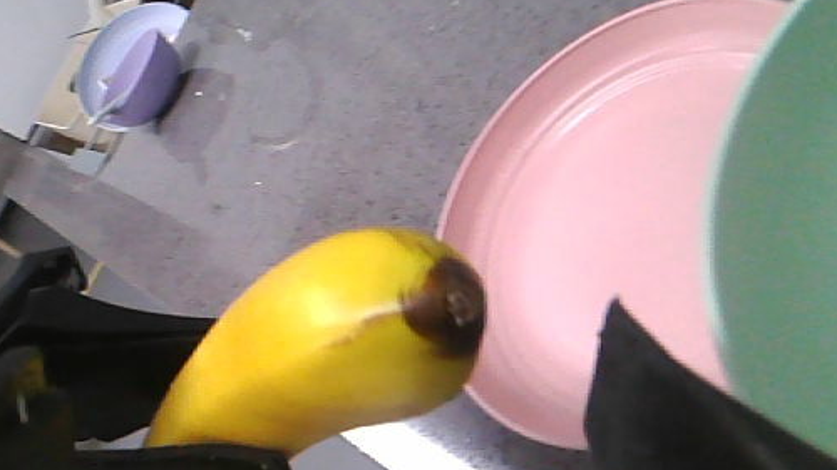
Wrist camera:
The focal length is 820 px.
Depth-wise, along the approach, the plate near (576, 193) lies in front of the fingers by 0.256 meters.
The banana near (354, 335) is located 0.038 meters from the end effector's fingertips.
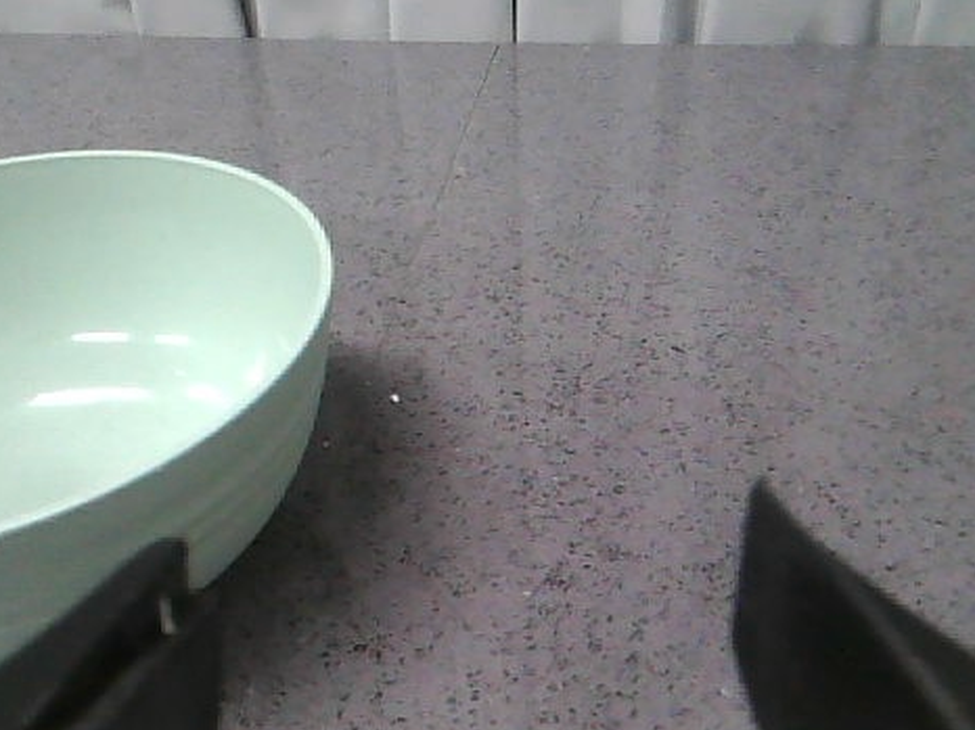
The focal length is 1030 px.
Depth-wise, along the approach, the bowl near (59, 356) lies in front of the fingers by 0.261 meters.
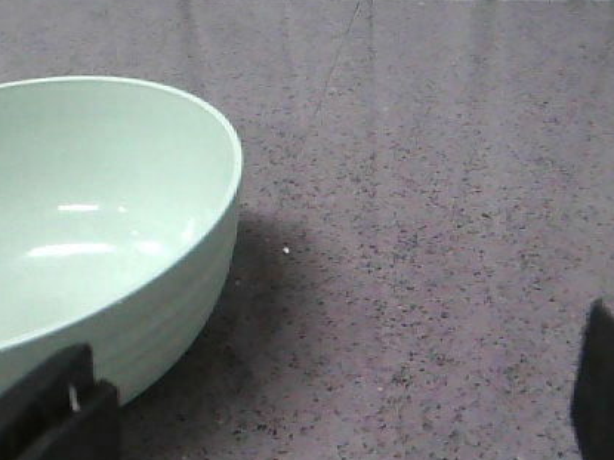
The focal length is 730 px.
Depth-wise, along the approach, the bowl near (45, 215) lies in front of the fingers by 0.261 meters.
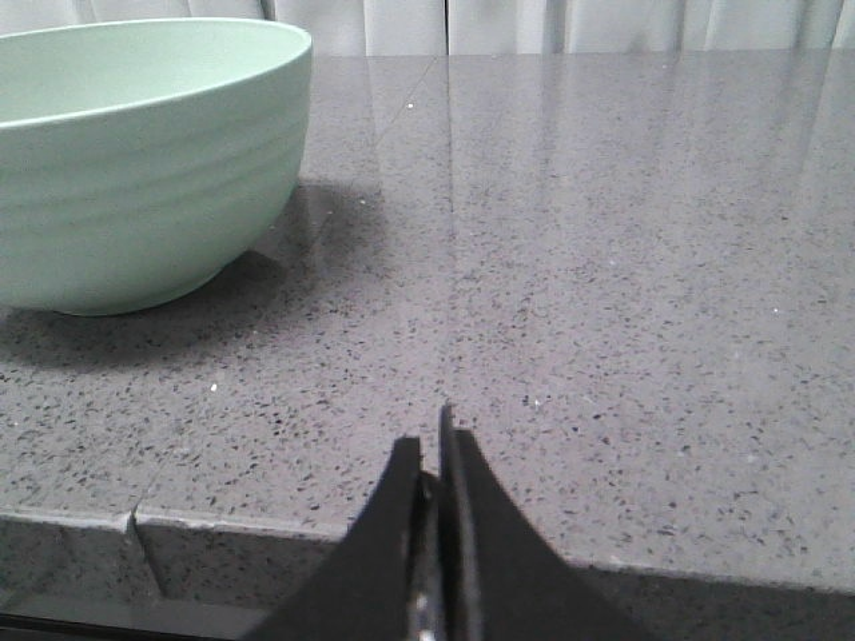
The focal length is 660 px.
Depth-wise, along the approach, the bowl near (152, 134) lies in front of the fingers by 0.114 meters.
